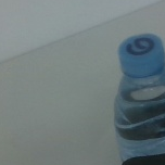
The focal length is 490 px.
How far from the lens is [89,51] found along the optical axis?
63.1 centimetres

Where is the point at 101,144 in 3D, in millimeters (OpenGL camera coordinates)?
(19, -63, -494)

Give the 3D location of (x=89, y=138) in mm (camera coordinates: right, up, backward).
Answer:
(7, -58, -504)

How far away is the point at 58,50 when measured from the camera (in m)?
0.641

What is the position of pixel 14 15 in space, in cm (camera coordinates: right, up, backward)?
(-8.3, 8.1, -60.4)

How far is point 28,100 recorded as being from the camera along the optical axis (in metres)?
0.563

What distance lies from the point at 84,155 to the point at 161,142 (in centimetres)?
15.2

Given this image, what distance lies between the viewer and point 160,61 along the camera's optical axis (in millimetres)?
334

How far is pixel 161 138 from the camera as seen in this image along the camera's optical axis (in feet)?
1.135

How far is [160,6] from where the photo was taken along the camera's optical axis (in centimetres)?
70.1

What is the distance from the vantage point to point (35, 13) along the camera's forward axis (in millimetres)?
617

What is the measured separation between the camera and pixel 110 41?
2.113 ft

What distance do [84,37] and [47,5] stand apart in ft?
0.229

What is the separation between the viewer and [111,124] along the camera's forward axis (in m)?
0.517
